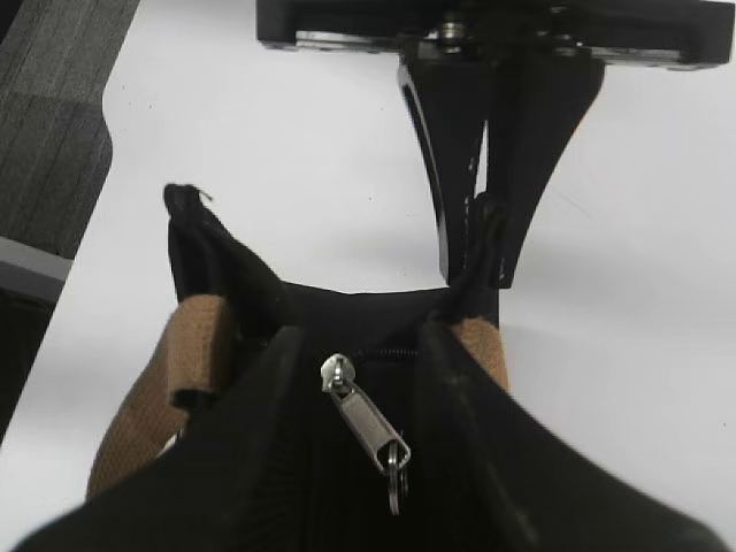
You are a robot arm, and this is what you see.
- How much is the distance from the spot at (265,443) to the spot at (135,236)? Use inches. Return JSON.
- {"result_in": 13.3}
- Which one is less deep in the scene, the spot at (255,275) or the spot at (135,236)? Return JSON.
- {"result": "spot at (255,275)"}
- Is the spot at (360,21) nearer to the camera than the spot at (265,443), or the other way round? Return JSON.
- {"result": "spot at (265,443)"}
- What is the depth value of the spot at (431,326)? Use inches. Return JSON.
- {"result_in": 4.6}
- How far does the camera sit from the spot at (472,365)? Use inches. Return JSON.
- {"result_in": 3.9}
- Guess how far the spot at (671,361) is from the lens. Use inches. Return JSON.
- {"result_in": 13.8}
